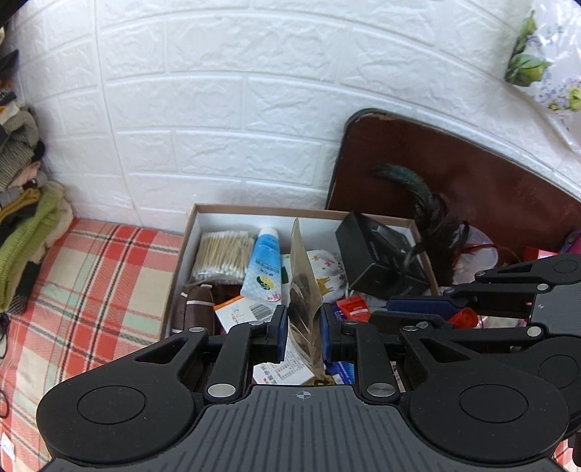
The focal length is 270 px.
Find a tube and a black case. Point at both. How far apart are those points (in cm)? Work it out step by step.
Tube: pixel (263, 269), depth ≈ 30.4 cm
Black case: pixel (377, 261), depth ≈ 28.3 cm
Offset in the image plane ≈ 12.4 cm
Depth offset = 30.4 - 28.3 = 2.1 cm
Total distance = √(offset in the image plane² + depth offset²) = √(12.4² + 2.1²) = 12.6 cm
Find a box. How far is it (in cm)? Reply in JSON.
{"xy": [203, 232], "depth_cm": 35.7}
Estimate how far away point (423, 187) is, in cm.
33.0
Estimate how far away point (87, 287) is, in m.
0.346
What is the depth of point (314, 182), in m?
0.373
